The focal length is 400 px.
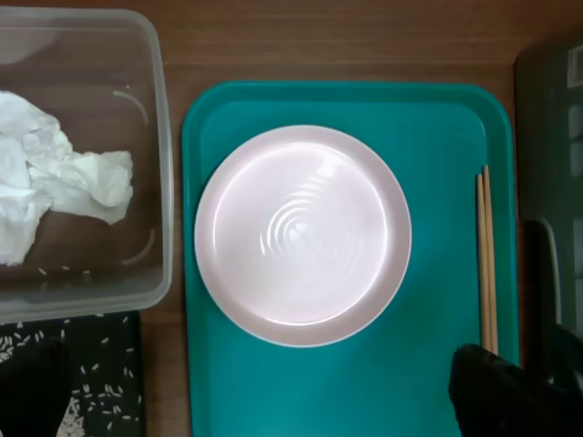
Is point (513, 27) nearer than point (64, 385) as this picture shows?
No

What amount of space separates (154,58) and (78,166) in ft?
0.380

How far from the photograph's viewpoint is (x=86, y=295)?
26.1 centimetres

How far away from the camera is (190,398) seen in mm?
334

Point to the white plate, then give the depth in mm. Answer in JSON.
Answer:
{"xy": [301, 234], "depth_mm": 349}

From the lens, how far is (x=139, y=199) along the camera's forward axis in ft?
1.072

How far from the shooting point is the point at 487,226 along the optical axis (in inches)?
15.32

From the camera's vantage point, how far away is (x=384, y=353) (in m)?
0.370

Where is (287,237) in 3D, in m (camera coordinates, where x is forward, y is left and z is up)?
(0.346, 0.004, -0.016)

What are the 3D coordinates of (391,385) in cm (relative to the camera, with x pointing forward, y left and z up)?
(37.1, -9.2, -15.5)

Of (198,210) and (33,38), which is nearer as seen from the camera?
(33,38)

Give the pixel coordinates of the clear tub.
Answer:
[162,146]

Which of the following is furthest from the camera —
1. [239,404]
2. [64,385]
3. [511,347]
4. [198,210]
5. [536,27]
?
[536,27]

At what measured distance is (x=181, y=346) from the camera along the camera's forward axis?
0.333 meters

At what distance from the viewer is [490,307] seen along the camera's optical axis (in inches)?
15.27

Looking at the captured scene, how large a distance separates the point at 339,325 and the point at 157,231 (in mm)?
178

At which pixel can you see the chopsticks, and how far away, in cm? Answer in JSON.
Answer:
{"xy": [484, 256], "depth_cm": 38.7}

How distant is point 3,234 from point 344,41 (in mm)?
333

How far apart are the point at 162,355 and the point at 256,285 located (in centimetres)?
10.1

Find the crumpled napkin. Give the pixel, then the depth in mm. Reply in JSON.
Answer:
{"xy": [9, 171], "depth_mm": 283}

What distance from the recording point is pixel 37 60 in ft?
0.930
